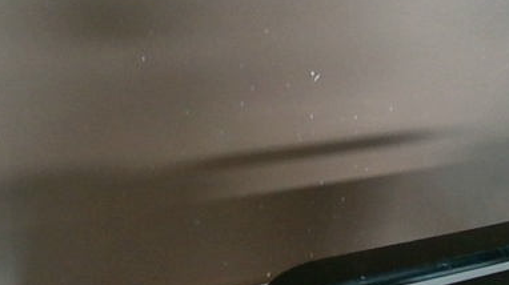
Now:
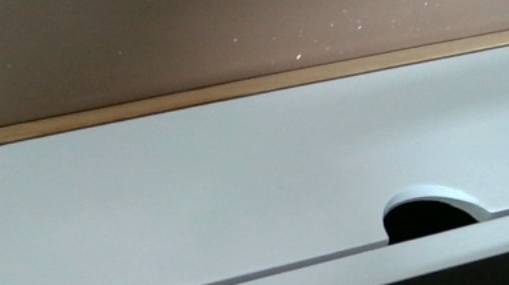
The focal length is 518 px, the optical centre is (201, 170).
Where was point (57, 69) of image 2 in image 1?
[98, 282]
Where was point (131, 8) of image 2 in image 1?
[157, 242]
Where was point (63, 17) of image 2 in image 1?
[110, 248]
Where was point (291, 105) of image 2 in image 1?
out of view
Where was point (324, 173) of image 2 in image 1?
out of view
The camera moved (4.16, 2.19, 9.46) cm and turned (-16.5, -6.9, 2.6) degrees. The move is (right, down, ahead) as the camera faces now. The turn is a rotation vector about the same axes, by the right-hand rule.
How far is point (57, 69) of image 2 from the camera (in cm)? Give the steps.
Match in image 1: (98, 282)
Lens distortion: small
With the camera's turn undone = (98, 282) rotated by (16.5, 6.9, -2.6) degrees = (165, 133)
Parallax in x = 165 - 57 = 108 px
Pixels from centre = 165 - 201 = -36 px
Depth = (focal length * move right - pixels from centre * move ahead) / parallax = (518 * 4.16 - (-36) * 9.46) / 108 = (2154.88 - (-340.56)) / 108 = 2495.44 / 108 = 23.1 cm
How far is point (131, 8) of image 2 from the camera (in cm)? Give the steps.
Match in image 1: (157, 242)
Lens distortion: small
With the camera's turn undone = (157, 242) rotated by (16.5, 6.9, -2.6) degrees = (220, 92)
Parallax in x = 220 - 131 = 89 px
Pixels from centre = 220 - 201 = 19 px
Depth = (focal length * move right - pixels from centre * move ahead) / parallax = (518 * 4.16 - 19 * 9.46) / 89 = (2154.88 - 179.74) / 89 = 1975.14 / 89 = 22.2 cm
